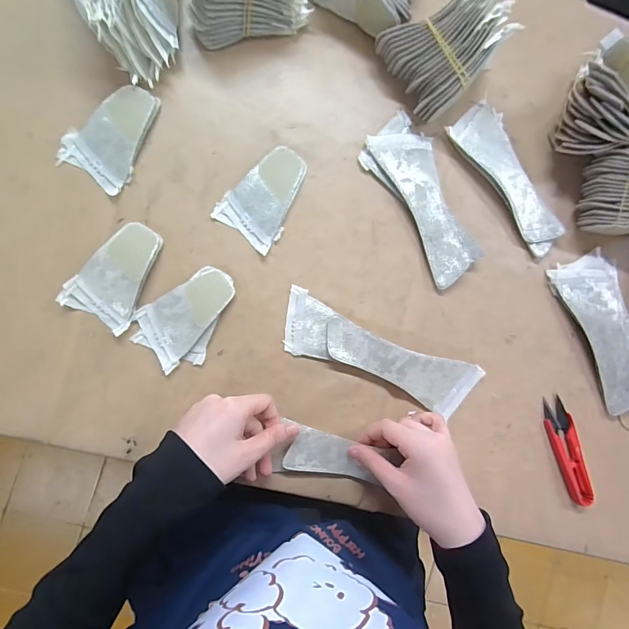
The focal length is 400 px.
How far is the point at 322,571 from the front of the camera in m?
0.28

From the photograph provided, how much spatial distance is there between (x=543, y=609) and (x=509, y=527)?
3.638 feet

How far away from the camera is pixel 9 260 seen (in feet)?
1.17

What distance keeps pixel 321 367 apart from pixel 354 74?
0.976ft

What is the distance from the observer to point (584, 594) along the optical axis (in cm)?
114.6

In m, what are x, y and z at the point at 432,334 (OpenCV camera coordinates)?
(0.122, 0.022, 0.408)

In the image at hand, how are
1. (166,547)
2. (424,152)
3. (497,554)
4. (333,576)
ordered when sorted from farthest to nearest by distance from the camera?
(424,152), (166,547), (497,554), (333,576)

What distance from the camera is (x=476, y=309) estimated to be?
42.1 cm

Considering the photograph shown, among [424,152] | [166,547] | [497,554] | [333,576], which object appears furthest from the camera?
[424,152]

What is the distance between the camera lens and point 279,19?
1.293ft

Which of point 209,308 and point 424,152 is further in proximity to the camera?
point 424,152

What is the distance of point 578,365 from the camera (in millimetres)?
427

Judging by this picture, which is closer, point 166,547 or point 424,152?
point 166,547

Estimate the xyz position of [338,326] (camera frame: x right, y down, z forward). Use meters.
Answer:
(0.023, 0.013, 0.384)

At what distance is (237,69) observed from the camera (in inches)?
16.01

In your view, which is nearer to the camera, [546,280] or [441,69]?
[441,69]

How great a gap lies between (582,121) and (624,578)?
1428mm

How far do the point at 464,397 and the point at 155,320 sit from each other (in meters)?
0.31

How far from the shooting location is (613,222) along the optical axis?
1.349 feet

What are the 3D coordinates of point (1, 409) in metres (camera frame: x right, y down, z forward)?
(-0.273, 0.084, 0.341)

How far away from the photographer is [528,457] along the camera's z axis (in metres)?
0.41

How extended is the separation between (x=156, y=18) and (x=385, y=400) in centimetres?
39.9

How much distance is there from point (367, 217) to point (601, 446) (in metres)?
0.36
